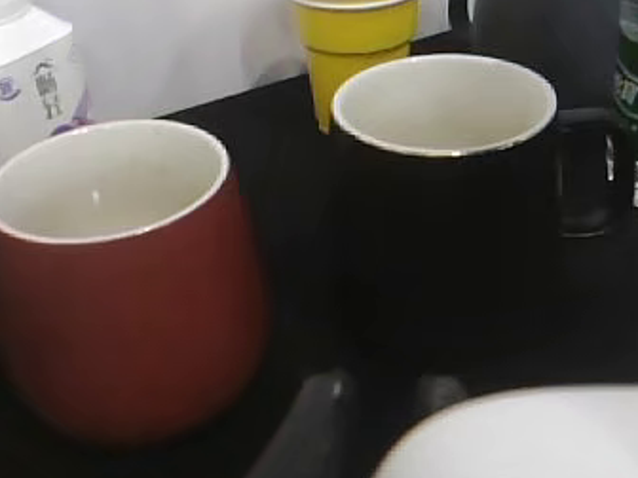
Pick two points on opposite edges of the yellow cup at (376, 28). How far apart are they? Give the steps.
Physical span ≈ 6.0 cm
Opposite edges: (304, 47), (418, 18)
Span in the image = √((418 - 304)² + (47 - 18)²) = 118 px
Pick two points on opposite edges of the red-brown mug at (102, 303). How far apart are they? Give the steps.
Physical span ≈ 10.7 cm
Opposite edges: (54, 137), (144, 443)
Span in the image = √((144 - 54)² + (443 - 137)²) = 319 px
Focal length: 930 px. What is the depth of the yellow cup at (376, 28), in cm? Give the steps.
Distance from the camera = focal length × physical span / span in the image = 930 × 6.0 / 118 = 47.3 cm
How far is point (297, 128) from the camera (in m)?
0.501
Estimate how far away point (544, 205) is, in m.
0.321
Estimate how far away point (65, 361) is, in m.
0.282
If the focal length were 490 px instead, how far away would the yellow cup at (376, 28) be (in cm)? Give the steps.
Distance from the camera = focal length × physical span / span in the image = 490 × 6.0 / 118 = 24.9 cm
